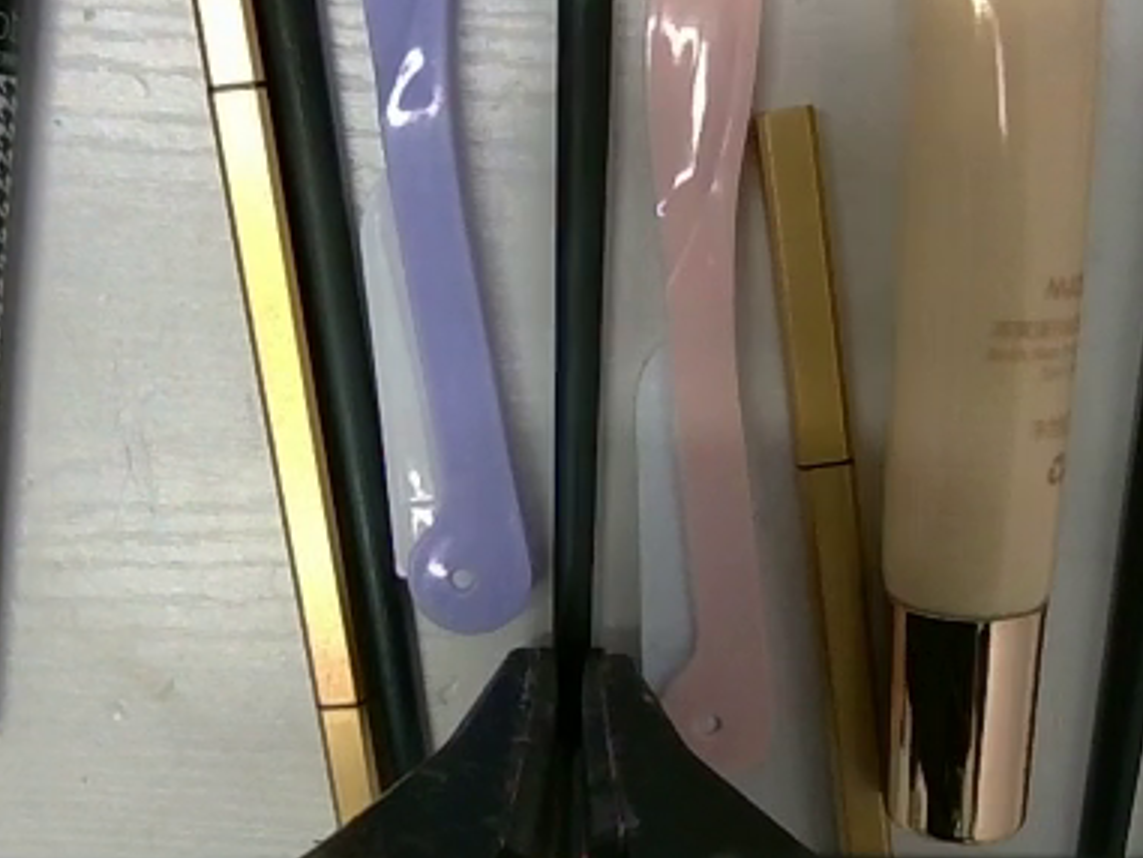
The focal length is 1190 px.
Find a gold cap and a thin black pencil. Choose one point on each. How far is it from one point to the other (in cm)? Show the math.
Gold cap: pixel (964, 727), depth ≈ 13.3 cm
Thin black pencil: pixel (583, 217), depth ≈ 13.0 cm
Difference across the image ≈ 7.1 cm
Depth difference = 13.3 - 13.0 = 0.3 cm
Total distance = sqrt(difference across the image^2 + depth difference^2) = sqrt(7.1^2 + 0.3^2) = 7.1 cm
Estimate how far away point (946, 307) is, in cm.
12.3
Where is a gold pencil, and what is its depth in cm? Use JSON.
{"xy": [265, 307], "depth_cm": 13.4}
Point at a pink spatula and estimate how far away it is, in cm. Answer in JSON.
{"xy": [700, 277], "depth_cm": 13.3}
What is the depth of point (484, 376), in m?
0.14
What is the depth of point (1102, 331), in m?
0.14
